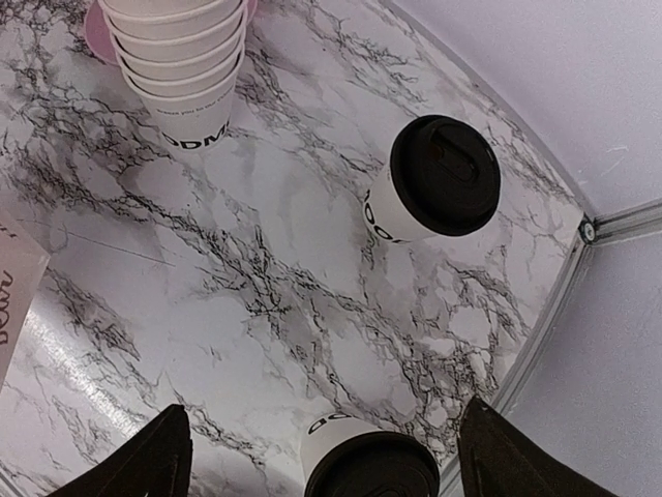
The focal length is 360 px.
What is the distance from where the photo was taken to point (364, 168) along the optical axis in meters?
0.343

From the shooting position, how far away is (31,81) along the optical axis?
28.0cm

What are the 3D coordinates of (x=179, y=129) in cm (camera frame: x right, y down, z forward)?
(-11.2, -9.1, 25.4)

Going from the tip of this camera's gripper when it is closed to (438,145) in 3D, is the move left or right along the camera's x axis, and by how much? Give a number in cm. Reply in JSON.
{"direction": "right", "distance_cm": 7.7}

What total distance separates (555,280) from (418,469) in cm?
32.1

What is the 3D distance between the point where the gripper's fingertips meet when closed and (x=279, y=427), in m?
0.218

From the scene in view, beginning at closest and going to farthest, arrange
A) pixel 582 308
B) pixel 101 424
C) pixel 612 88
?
pixel 101 424, pixel 612 88, pixel 582 308

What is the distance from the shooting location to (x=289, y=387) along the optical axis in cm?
28.9

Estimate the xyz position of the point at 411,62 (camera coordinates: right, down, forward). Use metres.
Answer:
(0.108, -0.223, 0.387)

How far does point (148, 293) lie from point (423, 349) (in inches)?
10.06

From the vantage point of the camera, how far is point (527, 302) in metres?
0.360

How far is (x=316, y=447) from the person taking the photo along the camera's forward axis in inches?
9.00

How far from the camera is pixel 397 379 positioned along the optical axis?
1.021 feet

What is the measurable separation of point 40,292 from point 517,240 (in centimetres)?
49.9

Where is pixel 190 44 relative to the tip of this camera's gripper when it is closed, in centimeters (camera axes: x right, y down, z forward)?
(-7.2, -16.0, 6.8)

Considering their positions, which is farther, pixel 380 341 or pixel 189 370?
pixel 380 341

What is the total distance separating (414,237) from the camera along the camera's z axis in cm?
28.2

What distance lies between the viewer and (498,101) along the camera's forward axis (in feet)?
1.342

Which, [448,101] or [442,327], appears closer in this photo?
[442,327]

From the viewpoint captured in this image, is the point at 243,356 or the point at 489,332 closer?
the point at 243,356

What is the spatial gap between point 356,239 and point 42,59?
1.370 ft

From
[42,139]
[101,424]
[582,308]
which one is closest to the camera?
[101,424]

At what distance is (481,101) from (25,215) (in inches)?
20.97

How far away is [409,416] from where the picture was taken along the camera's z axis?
0.307 m

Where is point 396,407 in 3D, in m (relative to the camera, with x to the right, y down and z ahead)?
(0.069, 0.151, 0.306)

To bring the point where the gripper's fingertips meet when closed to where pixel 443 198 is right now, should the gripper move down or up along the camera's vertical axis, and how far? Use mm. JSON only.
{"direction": "up", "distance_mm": 82}

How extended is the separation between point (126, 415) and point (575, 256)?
0.560 meters
